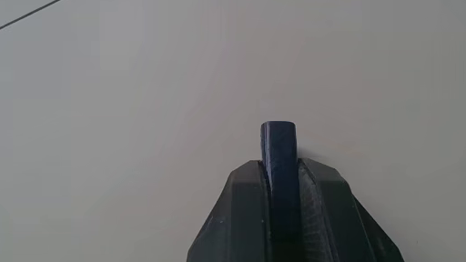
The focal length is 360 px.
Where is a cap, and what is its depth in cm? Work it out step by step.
Pixel: (280, 153)
Endpoints: (277, 121), (285, 240)
Span in pixels = sqrt((285 - 277)^2 + (240 - 121)^2) = 119 px
Real span: about 3.2 cm
Depth = focal length * real span / span in pixels = 360 * 3.2 / 119 = 9.7 cm
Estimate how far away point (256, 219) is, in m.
0.07
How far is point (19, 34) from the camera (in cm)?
13.8
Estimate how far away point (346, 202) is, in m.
0.07
